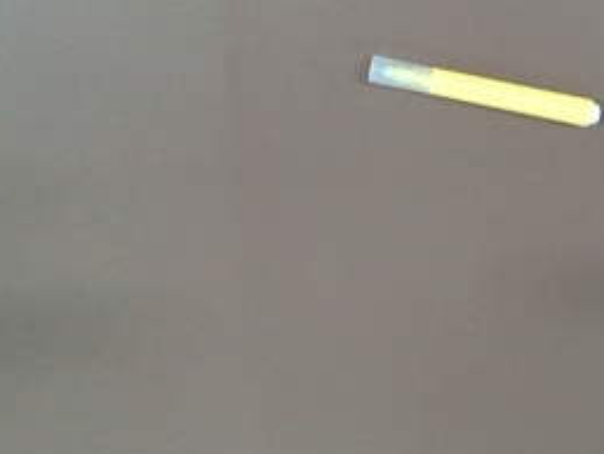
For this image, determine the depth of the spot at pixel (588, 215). 52.0 cm
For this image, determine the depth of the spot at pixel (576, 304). 53.7 cm
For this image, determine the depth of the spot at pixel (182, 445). 60.1 cm
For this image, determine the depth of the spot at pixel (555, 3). 48.6 cm
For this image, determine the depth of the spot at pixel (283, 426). 58.8 cm
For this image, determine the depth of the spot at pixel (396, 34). 50.4 cm
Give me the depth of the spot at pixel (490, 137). 51.4 cm
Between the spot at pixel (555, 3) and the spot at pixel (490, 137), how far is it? 8.4 cm
